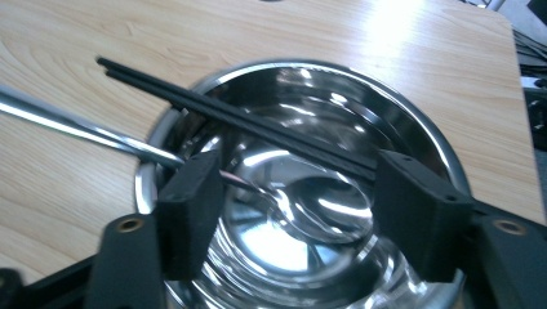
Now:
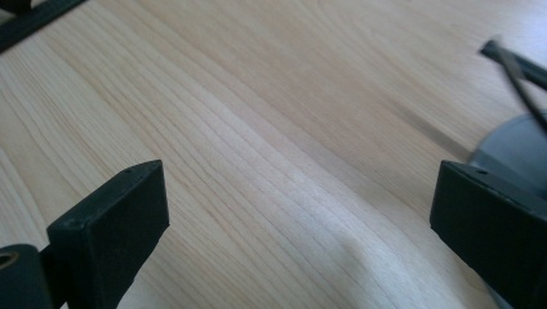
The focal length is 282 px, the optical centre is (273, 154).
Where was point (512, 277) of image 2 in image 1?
on the gripper
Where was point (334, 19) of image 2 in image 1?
[46, 64]
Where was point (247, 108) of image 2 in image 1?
out of view
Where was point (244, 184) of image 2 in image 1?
out of view
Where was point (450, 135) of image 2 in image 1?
hidden
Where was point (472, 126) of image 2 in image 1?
hidden
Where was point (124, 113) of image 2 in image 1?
out of view
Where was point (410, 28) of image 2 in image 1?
[127, 59]
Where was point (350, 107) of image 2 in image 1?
[45, 148]
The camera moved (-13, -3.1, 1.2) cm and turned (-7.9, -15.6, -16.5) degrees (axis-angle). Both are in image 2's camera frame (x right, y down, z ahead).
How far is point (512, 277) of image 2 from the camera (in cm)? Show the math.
Same point in image 1: it moves with the camera, so can't triangulate
Estimated depth ≈ 6.6 cm
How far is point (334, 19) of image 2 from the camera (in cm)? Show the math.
Same point in image 1: (46, 64)
Lens distortion: small
Without the rotation = (46, 64) rotated by (7.9, 15.6, 16.5) degrees = (176, -10)
Disparity in x = 176 - 334 = -158 px
Pixels from centre = 176 - 273 = -97 px
Depth = (focal length × move right - pixels from centre × move ahead) / disparity = (282 × (-13) - (-97) × 1.2) / (-158) = (-3666 - (-116.4)) / (-158) = -3549.6 / (-158) = 22.5 cm
